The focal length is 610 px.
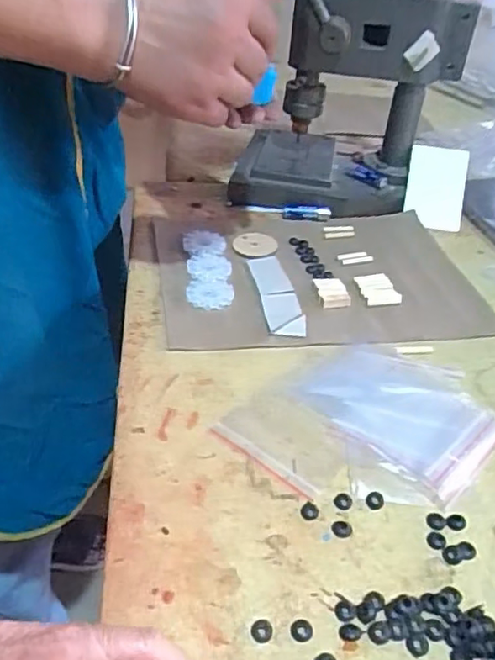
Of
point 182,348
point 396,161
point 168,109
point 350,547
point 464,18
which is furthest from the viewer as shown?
point 396,161

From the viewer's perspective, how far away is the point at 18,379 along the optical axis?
0.467 m

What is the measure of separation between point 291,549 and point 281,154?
0.505 metres

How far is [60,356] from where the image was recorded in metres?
0.504

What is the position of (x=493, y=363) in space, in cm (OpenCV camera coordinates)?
(19.0, 2.6, 47.7)

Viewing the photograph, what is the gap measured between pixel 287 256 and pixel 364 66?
226mm

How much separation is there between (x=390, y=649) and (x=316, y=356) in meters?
0.212

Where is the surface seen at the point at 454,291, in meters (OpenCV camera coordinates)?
(0.188, -0.036, 0.556)

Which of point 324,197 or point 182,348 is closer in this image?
point 182,348

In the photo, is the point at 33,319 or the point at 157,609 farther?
the point at 33,319

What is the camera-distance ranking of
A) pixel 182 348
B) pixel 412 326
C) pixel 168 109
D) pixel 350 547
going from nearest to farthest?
pixel 350 547, pixel 168 109, pixel 182 348, pixel 412 326

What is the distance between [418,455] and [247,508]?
11.2 centimetres

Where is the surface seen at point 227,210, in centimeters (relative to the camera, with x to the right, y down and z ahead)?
(-2.2, -12.9, 64.8)

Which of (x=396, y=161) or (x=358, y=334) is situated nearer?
(x=358, y=334)

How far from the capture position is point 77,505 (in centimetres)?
58.4

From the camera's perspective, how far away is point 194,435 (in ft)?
1.274

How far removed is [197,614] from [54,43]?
1.030 ft

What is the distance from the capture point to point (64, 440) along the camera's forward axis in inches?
21.54

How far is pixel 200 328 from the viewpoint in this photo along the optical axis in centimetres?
47.8

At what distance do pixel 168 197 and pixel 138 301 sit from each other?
0.206 meters

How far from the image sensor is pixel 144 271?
53.3cm

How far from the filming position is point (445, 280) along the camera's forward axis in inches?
22.45

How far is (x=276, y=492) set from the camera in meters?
0.360
